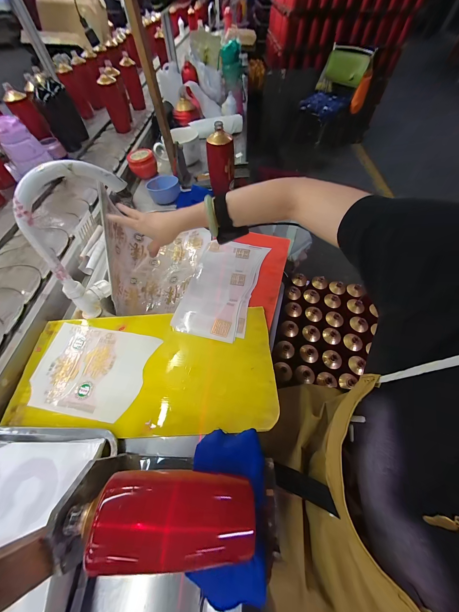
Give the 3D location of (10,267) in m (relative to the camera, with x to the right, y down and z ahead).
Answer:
(-0.590, -0.104, 0.562)

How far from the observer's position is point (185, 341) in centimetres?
44.2

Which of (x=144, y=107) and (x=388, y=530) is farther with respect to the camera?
(x=144, y=107)

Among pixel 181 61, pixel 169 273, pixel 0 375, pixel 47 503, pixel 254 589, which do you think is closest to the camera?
pixel 254 589

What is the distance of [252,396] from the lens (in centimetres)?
38.2

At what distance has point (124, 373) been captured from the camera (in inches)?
16.51

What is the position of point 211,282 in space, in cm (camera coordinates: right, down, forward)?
(-4.4, -5.9, 52.1)

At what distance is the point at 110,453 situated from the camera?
33.9cm

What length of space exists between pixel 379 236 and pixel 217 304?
1.074 feet

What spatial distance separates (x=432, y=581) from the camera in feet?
0.48

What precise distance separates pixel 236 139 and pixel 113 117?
1.900 feet

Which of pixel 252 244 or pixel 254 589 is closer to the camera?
pixel 254 589

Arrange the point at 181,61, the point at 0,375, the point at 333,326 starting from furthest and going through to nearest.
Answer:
the point at 181,61 > the point at 333,326 > the point at 0,375

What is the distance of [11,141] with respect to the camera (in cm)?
64.5

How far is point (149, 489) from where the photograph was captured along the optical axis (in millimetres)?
249

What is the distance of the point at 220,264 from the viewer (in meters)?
0.55

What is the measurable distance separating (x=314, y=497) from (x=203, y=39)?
6.329 ft

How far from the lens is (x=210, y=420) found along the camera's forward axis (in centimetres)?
36.3

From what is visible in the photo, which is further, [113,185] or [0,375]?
[0,375]

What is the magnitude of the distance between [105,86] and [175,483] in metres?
1.37

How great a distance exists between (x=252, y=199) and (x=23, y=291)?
0.59m

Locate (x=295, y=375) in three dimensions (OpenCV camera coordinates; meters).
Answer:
(0.253, 0.267, 0.796)

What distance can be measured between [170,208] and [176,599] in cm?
86.1
